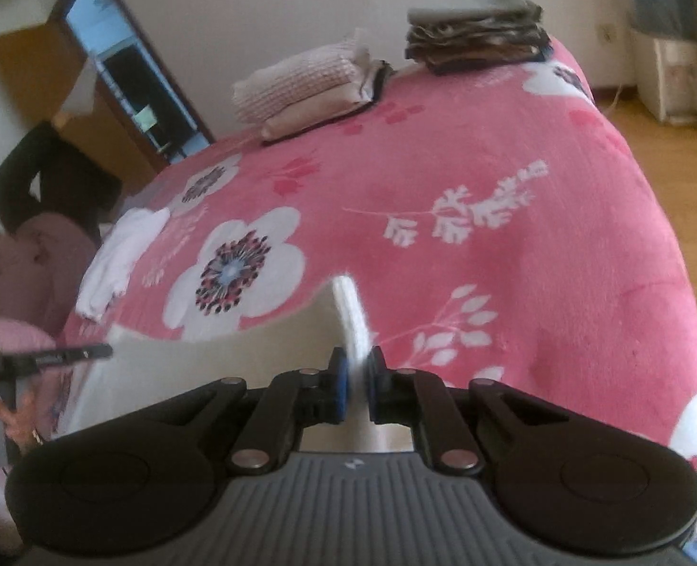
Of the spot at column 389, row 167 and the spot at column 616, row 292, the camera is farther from the spot at column 389, row 167.
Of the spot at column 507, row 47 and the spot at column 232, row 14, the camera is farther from the spot at column 232, row 14.
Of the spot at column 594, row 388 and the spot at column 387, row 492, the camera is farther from the spot at column 594, row 388.
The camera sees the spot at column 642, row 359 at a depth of 0.159 metres.
